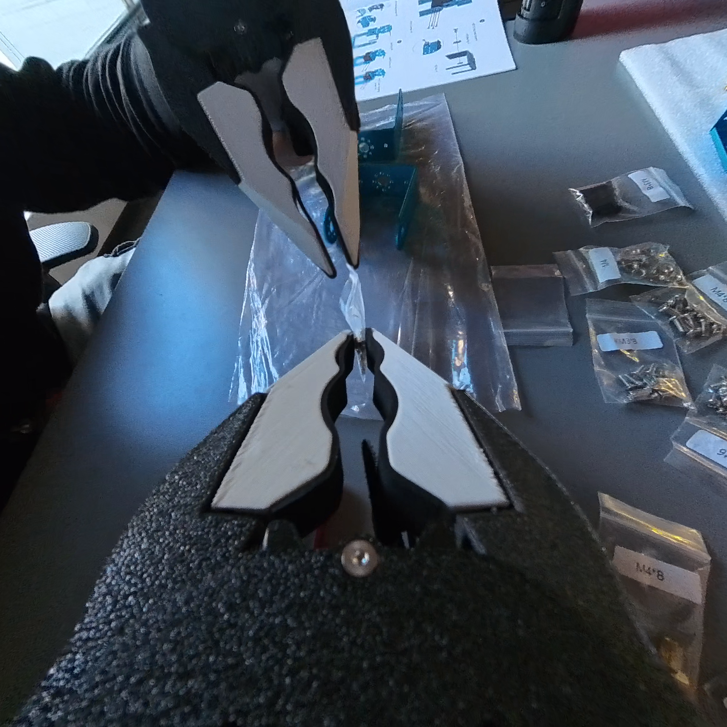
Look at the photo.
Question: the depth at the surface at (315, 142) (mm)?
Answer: 151 millimeters.

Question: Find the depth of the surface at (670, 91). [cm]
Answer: 23.2 centimeters.

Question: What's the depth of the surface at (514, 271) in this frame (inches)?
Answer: 7.8 inches.

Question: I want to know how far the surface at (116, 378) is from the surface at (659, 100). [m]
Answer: 0.456 meters.

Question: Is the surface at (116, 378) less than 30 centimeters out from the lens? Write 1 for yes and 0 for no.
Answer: 1

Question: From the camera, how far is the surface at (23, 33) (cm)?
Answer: 142.3 centimeters.

